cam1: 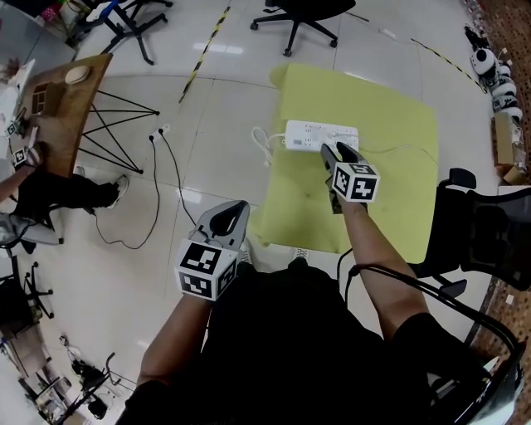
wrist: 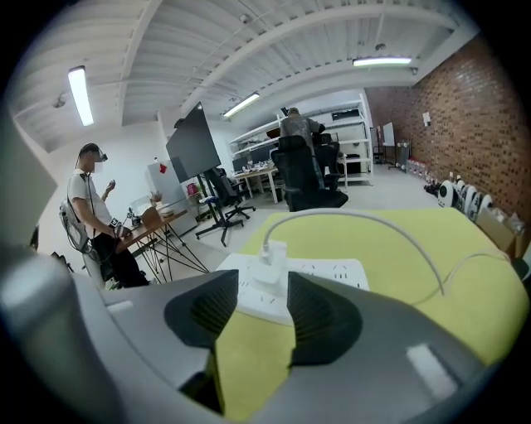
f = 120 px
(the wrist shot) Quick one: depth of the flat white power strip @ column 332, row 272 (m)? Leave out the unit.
0.14

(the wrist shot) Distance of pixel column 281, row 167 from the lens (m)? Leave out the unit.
1.30

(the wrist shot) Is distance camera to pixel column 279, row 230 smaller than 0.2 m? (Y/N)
N

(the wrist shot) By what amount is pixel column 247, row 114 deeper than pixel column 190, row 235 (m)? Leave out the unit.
1.20

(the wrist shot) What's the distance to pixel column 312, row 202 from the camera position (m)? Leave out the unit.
1.14

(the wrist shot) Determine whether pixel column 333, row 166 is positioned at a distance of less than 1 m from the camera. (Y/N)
N

